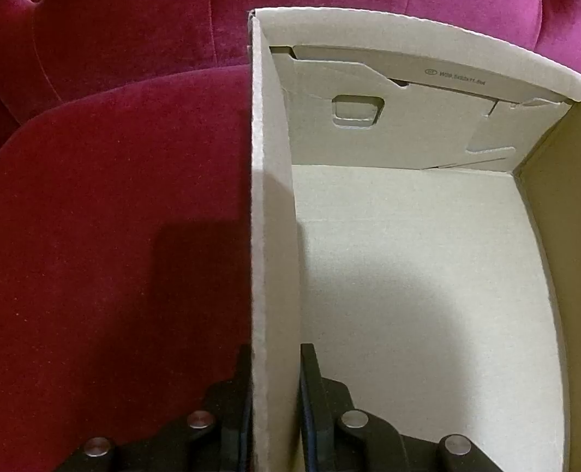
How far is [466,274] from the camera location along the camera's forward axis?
0.20 m

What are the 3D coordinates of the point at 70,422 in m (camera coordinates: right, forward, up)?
(-0.131, 0.145, -0.108)

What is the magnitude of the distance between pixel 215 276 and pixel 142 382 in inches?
2.98

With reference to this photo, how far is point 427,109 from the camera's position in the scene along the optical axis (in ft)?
0.59

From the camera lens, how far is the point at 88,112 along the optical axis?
274 millimetres

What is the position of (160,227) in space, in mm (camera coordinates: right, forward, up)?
(-84, 208, 7)

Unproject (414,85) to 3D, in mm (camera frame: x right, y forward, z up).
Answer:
(69, 165, 85)

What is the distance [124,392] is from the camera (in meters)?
0.16

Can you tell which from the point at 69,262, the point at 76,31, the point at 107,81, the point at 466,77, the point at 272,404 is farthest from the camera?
the point at 107,81

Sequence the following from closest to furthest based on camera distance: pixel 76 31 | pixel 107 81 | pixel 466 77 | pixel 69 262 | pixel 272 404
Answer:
pixel 272 404 < pixel 466 77 < pixel 69 262 < pixel 76 31 < pixel 107 81

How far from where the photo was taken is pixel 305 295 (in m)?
0.19

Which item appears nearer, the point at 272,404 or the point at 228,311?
the point at 272,404

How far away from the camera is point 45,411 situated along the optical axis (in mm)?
146

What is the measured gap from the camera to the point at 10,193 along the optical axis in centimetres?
22.8

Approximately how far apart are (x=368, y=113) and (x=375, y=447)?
17.4 centimetres

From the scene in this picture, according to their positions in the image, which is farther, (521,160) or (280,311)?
(521,160)

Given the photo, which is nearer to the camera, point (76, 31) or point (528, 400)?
point (528, 400)

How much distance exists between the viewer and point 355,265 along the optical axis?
0.20m

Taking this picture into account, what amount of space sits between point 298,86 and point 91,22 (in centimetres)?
23.8

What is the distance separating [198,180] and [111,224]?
69 millimetres

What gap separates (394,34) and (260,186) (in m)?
0.12

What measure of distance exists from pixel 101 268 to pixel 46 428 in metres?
0.11

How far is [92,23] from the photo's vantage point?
23.2cm
